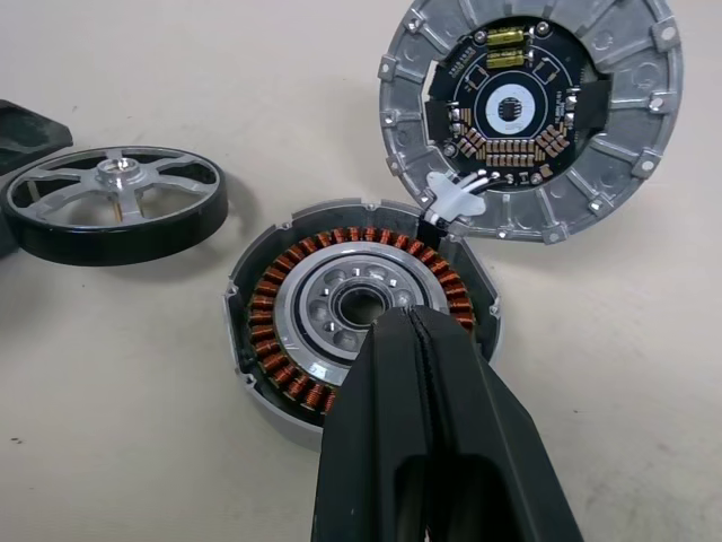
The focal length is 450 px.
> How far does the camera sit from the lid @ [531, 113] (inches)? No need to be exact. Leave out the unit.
6
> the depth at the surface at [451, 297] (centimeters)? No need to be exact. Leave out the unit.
16
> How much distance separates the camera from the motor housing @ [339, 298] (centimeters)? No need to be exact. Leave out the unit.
16
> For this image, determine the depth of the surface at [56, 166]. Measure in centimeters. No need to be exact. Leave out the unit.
19
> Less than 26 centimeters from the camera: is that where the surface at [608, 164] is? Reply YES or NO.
YES.
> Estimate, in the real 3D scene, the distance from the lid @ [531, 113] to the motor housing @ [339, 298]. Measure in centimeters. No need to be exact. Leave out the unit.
9
